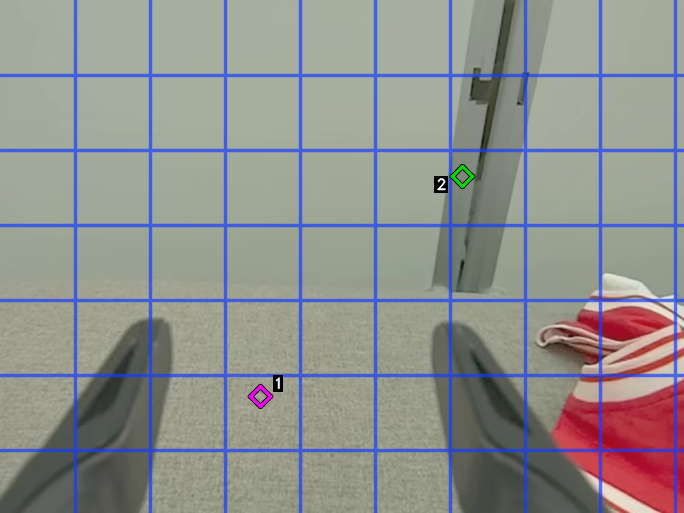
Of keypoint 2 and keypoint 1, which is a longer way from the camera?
Keypoint 2
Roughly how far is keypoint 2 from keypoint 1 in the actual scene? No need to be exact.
503 mm
